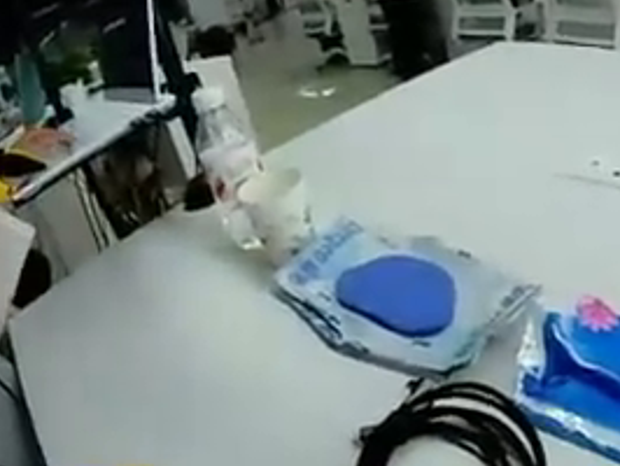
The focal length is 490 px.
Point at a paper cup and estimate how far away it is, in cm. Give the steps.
Location: (280, 196)
Opposite edges: (254, 227), (306, 200)
Size in pixels = sqrt((306 - 254)^2 + (227 - 200)^2) = 59 px
True size: about 5.4 cm
Distance = focal length * true size / size in pixels = 490 * 5.4 / 59 = 44.8 cm
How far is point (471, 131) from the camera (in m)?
0.672
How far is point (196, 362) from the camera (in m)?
0.394
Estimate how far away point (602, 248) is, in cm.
40.1
